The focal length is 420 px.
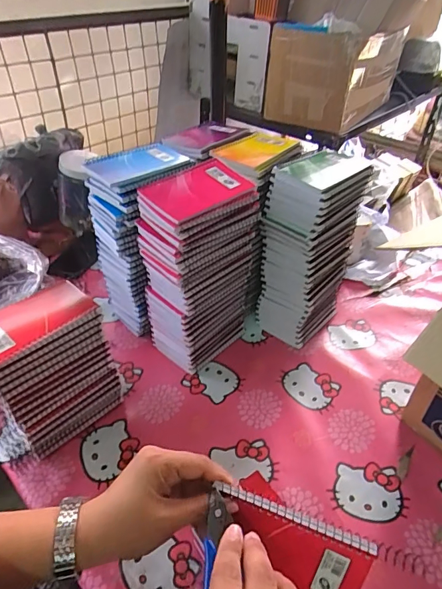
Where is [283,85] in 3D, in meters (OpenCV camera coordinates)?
(0.153, -0.513, 1.022)

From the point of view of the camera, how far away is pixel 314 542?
1.062ft

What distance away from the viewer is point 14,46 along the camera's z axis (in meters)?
0.881

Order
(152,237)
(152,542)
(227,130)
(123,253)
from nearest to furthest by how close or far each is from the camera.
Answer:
(152,542) < (152,237) < (123,253) < (227,130)

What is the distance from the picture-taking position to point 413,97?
4.403 feet

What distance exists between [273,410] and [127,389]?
220 mm

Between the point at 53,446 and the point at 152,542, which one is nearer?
the point at 152,542

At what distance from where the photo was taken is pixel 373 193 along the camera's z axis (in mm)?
1370

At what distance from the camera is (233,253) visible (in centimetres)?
58.5

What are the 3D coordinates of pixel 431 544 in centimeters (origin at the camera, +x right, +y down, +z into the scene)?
(23.6, 28.0, 46.7)

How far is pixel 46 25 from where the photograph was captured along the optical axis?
0.930 meters

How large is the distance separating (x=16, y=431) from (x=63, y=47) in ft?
2.956

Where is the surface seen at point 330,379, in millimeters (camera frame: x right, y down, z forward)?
(170, 133, 649)

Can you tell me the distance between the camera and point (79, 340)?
1.614ft

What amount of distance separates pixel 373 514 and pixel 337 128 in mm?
867

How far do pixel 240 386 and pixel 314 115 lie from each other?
28.86 inches

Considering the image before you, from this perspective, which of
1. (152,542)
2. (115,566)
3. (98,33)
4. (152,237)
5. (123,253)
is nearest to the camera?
(152,542)

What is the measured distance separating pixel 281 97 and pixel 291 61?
84 millimetres

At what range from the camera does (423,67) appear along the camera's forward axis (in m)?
1.342

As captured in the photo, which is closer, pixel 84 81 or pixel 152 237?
pixel 152 237

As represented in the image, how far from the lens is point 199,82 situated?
122.1cm

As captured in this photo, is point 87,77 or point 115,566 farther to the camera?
point 87,77

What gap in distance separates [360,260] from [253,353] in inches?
13.66
